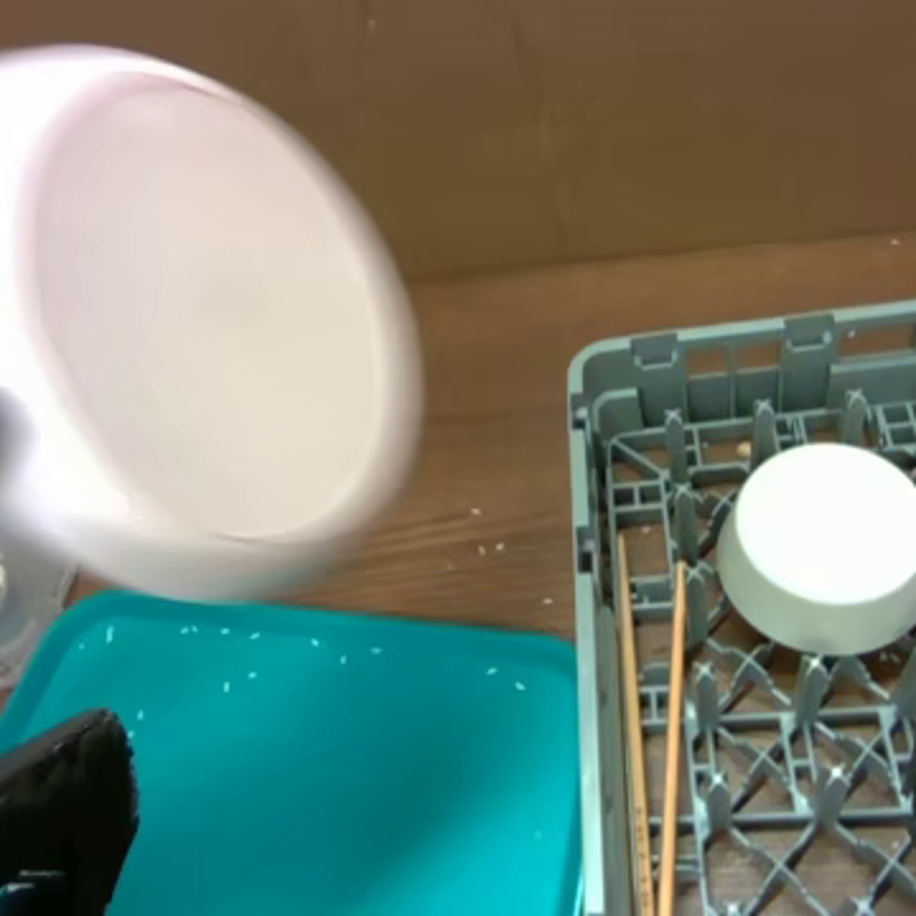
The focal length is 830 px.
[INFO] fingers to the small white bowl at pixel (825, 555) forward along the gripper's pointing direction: 29.2 cm.
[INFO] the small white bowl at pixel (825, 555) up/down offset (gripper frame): Down: 15.1 cm.
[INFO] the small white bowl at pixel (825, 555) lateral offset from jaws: Right: 15.3 cm.
